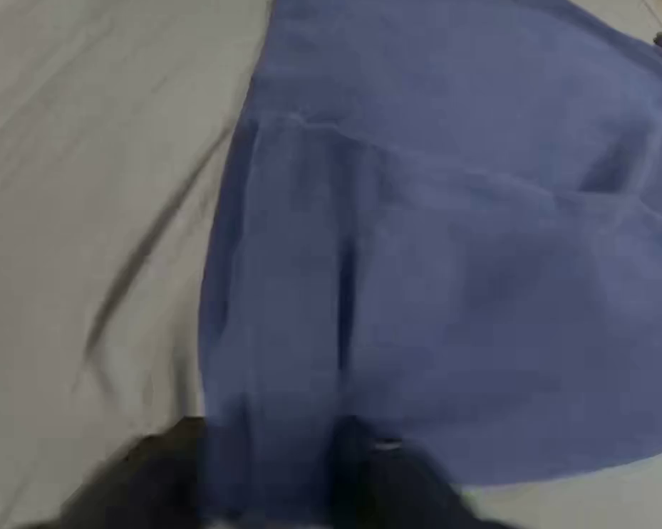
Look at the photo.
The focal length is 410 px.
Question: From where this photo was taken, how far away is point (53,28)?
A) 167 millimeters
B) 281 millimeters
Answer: A

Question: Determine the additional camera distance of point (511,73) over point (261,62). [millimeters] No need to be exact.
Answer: 27 millimeters

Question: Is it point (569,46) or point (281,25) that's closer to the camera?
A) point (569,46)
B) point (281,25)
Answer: B

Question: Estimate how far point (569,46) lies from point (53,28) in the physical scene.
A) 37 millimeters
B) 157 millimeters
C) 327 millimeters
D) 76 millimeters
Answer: C

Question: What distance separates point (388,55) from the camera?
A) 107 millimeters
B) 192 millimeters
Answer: B

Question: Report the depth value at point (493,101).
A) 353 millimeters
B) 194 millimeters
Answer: B

